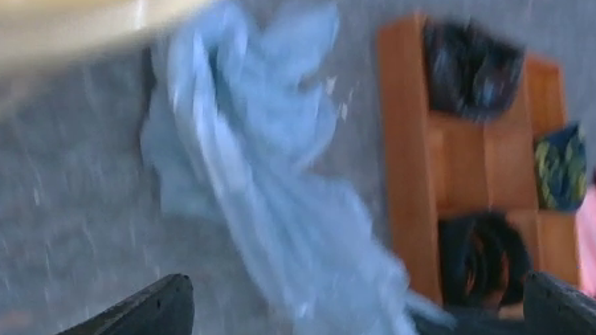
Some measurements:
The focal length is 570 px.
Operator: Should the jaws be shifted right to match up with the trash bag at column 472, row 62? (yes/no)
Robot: Yes.
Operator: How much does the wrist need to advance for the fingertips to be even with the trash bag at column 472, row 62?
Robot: Around 0.358 meters.
